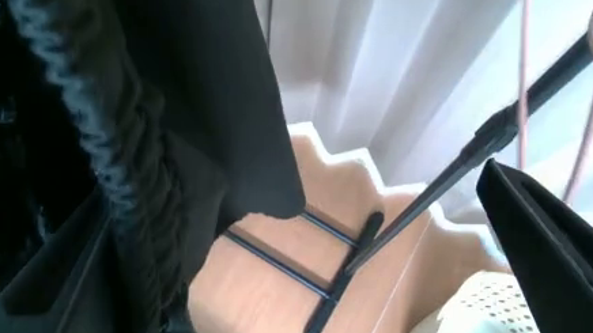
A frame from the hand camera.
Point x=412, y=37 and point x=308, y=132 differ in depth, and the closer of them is point x=412, y=37.
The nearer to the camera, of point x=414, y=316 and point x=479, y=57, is point x=479, y=57.
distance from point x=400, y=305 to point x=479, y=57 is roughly 0.73m
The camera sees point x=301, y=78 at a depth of 1.14m.
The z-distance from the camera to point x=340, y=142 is 1.29m.
